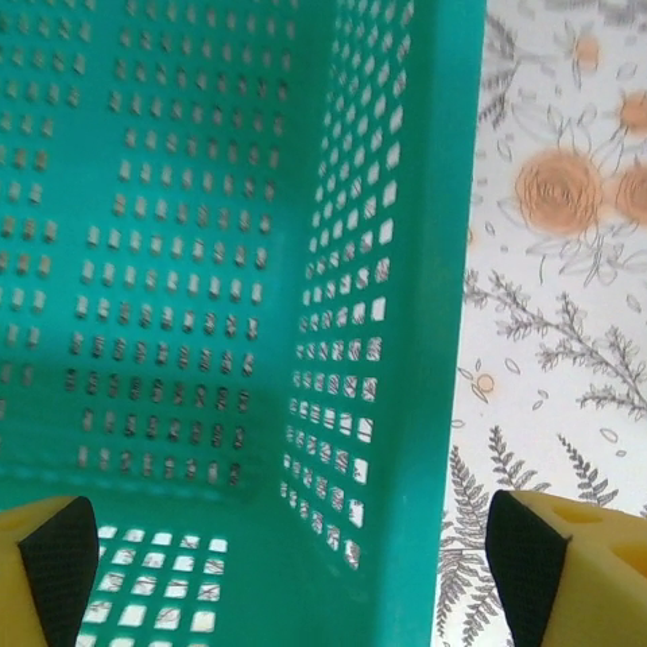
<question>Are the gripper and the teal basket located at x=158, y=236 aligned to within 3 centimetres?</question>
<answer>no</answer>
<question>How far forward along the approach axis does the teal basket located at x=158, y=236 sit relative to the gripper's fingertips?</question>
<answer>~14.7 centimetres</answer>
